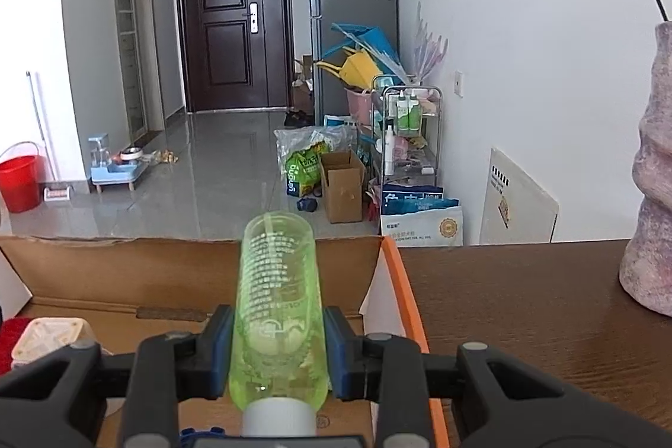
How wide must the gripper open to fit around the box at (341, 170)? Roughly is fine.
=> 0.2 metres
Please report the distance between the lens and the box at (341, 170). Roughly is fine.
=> 2.0 metres
